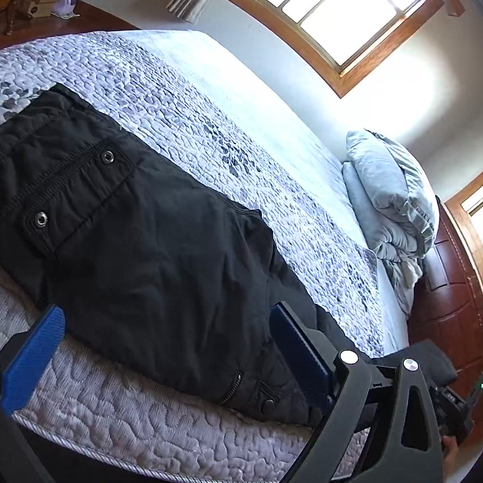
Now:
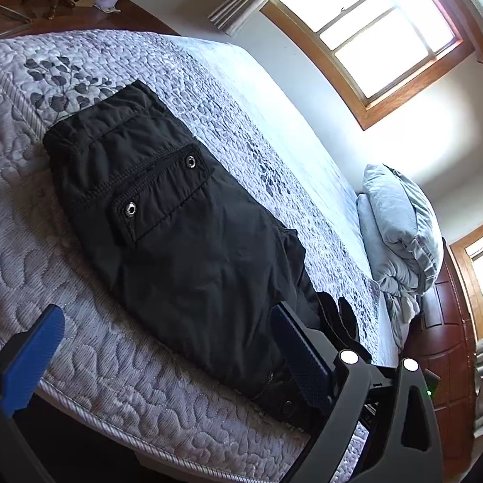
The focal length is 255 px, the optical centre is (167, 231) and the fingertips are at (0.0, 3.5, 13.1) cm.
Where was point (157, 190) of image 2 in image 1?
[70, 194]
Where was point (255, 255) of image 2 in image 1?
[204, 245]
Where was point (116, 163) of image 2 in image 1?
[25, 175]
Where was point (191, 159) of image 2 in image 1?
[108, 154]
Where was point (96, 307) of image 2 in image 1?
[27, 320]
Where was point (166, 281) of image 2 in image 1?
[93, 288]
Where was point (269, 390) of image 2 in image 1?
[240, 392]
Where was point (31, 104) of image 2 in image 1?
out of view
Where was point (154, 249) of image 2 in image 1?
[75, 256]
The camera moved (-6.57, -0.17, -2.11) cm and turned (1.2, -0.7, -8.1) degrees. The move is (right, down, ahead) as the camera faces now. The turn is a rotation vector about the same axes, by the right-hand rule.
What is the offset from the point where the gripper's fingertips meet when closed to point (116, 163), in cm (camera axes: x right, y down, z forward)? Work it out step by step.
Same point in image 1: (25, 175)
Lens distortion: too large to triangulate
Estimated depth ≈ 20.9 cm
Right of the camera ≈ -4.3 cm
Down from the camera ≈ -5.8 cm
From the fingertips = (right, down, depth) − fingertips = (-4.3, -5.8, 20.9) − (0.0, 3.5, 13.1) = (-4.3, -9.3, 7.8) cm
Would the fingertips close on that exact spot? no
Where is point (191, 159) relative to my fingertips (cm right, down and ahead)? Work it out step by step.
Same point in image 1: (108, 154)
Lens distortion: small
With the camera's turn undone = (108, 154) rotated by (-1.2, 0.7, 8.1) degrees = (123, 153)
Parallax in x = 123 − 191 = -68 px
Pixels from centre = 123 − 167 = -44 px
Depth = (focal length × move right − pixels from centre × move ahead) ÷ parallax = (255 × (-6.57) − (-44) × (-2.11)) ÷ (-68) = (-1675.35 − 92.84) ÷ (-68) = -1768.19 ÷ (-68) = 26.0 cm
Right of the camera ≈ 2.5 cm
Down from the camera ≈ -7.5 cm
From the fingertips = (right, down, depth) − fingertips = (2.5, -7.5, 26.0) − (0.0, 3.5, 13.1) = (2.5, -11.0, 12.9) cm
Would the fingertips close on that exact spot? no
